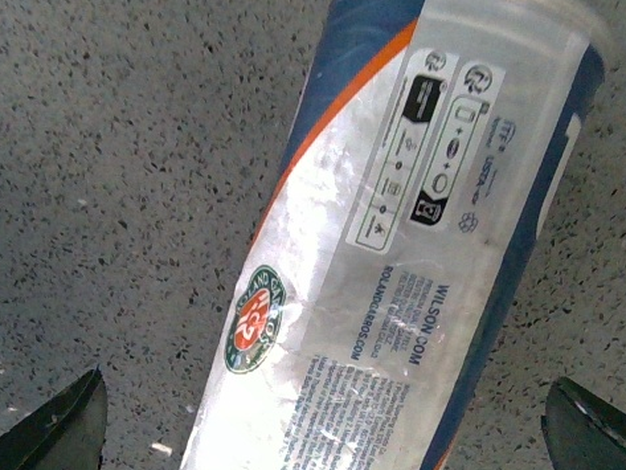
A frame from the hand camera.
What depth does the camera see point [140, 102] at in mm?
Depth: 196mm.
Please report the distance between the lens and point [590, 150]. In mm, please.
Its depth is about 181mm.
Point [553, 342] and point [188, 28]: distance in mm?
Somewhere around 169mm.
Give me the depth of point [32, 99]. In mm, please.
It's roughly 200mm from the lens.
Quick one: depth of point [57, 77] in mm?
It's roughly 199mm from the lens.
